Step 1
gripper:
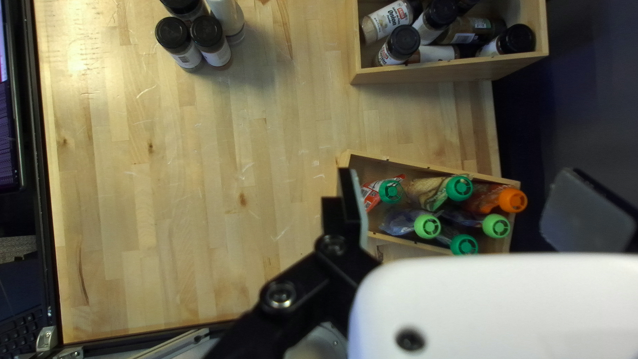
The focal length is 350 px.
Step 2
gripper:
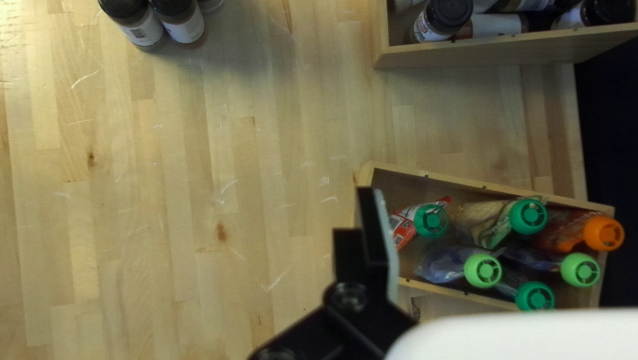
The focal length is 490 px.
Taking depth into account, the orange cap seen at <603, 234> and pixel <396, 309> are 42.0 centimeters apart.
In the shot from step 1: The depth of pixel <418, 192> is 54.6 centimeters.
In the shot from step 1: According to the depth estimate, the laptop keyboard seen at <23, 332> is 55.6 centimeters from the camera.
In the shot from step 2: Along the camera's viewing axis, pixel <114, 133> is 58.4 centimeters out.
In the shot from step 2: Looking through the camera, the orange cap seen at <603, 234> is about 44.9 centimeters away.
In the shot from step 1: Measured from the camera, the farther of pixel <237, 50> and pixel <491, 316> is pixel <237, 50>.
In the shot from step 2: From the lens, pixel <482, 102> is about 62.3 centimeters away.
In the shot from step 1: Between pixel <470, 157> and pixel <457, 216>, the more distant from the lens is pixel <470, 157>.
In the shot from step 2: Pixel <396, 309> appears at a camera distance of 10.8 centimeters.
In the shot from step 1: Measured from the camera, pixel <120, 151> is 57.4 centimeters away.
